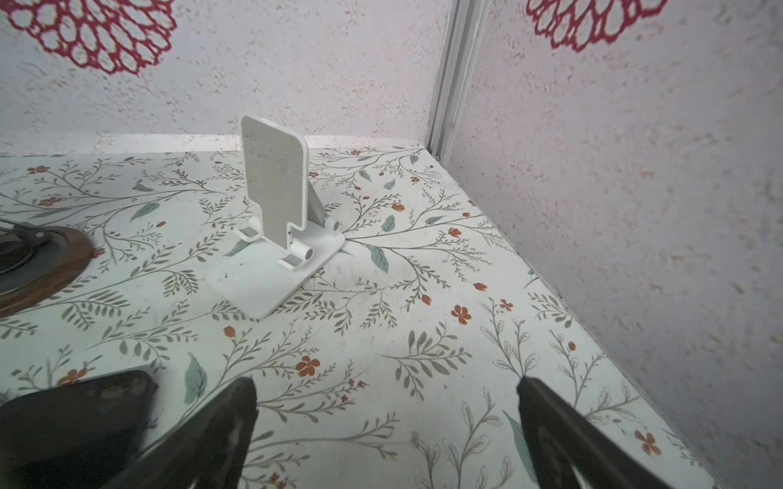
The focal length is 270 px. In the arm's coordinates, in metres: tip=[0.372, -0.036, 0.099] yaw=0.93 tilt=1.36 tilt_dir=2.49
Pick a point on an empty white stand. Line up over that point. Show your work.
Empty white stand: pixel (275, 186)
Going straight down, the gripper lands at: (373, 471)
Error right in the image ≈ -0.083 m
Error up in the image ≈ 0.139 m
Image right, in the arm's axes = (cos(yaw), sin(yaw)) = (cos(0.93), sin(0.93)) = (0.598, 0.802)
Image up, in the arm's axes = (-sin(yaw), cos(yaw)) = (-0.802, 0.598)
Move = error right · image right + error up · image up = -0.083 · (0.598, 0.802) + 0.139 · (-0.802, 0.598) = (-0.161, 0.017) m
New position = tip + move = (0.372, -0.036) + (-0.161, 0.017) = (0.211, -0.019) m
Length of the move = √((-0.161)² + 0.017²) = 0.162 m
Already lined up (within 0.02 m)? 0.162 ≥ 0.02, so no
